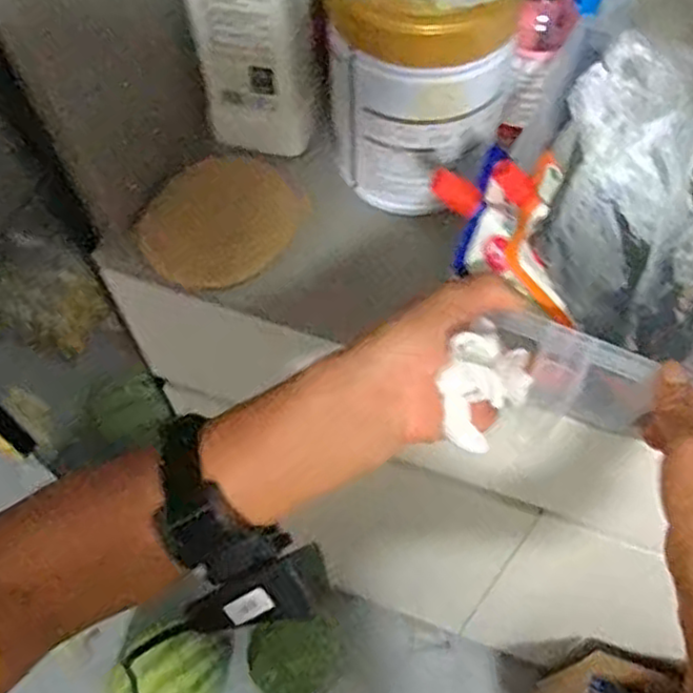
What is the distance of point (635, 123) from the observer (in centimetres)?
51.0

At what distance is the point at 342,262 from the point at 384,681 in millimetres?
930

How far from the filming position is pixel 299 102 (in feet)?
1.882

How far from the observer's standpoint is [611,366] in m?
0.408

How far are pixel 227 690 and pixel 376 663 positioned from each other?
241mm

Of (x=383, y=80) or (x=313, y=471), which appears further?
(x=383, y=80)

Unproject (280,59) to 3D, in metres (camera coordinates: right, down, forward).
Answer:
(-0.048, -0.210, 0.535)

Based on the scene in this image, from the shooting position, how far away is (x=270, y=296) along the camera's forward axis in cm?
57.0

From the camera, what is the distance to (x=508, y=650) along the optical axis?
1.245 metres

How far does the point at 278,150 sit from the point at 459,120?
16.6 centimetres

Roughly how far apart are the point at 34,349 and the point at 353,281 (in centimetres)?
29.4

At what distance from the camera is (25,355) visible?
66.3 cm

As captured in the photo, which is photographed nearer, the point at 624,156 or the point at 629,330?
the point at 629,330

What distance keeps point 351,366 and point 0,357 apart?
0.419 meters

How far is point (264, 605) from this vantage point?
1.246 feet

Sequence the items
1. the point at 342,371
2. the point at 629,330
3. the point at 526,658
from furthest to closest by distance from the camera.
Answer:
the point at 526,658 > the point at 629,330 > the point at 342,371

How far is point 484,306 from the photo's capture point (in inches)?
15.08

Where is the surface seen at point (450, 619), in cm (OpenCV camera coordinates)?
(17.4, 44.8, 126.5)

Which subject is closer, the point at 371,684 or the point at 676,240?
the point at 676,240

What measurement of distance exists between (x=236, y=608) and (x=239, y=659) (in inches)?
37.16

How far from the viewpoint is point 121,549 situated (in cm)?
36.2

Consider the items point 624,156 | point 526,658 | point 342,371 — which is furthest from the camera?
point 526,658

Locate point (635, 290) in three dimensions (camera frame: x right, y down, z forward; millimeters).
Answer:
(195, -38, 493)
